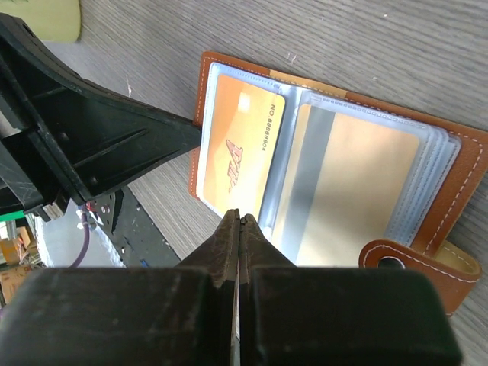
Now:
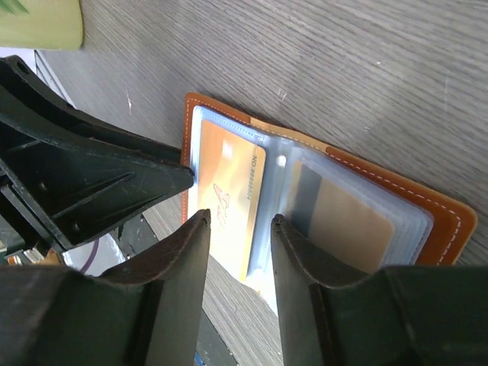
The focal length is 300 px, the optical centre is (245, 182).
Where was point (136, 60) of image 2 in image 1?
[138, 45]
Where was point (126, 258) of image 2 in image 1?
[119, 252]
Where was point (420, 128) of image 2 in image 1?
[425, 70]
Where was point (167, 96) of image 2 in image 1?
[171, 76]
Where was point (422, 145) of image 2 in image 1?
[427, 85]
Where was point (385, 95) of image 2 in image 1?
[391, 45]
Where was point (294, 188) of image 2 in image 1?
[306, 142]
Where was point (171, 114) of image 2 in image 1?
[174, 94]
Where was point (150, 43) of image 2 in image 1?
[154, 26]
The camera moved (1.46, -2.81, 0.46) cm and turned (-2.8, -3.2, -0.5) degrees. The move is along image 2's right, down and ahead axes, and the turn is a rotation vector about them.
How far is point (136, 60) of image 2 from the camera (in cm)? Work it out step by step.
Same point in image 1: (138, 45)
Lens distortion: small
Without the rotation = (138, 45) rotated by (2.8, 3.2, 0.5) degrees = (156, 29)
Shift in y = 29 − 60 = -31 px
Pixels from centre = 29 − 182 = -153 px
Depth = (focal length × move down − pixels from centre × move ahead) / shift = (300 × (-2.81) − (-153) × 0.46) / (-31) = (-843 − (-70.38)) / (-31) = -772.62 / (-31) = 24.9 cm
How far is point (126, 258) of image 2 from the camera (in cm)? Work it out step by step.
Same point in image 1: (119, 252)
Lens distortion: small
Without the rotation = (119, 252) rotated by (2.8, 3.2, 0.5) degrees = (139, 234)
Shift in y = 234 − 258 = -24 px
Pixels from centre = 234 − 182 = 52 px
Depth = (focal length × move down − pixels from centre × move ahead) / shift = (300 × (-2.81) − 52 × 0.46) / (-24) = (-843 − 23.92) / (-24) = -866.92 / (-24) = 36.1 cm
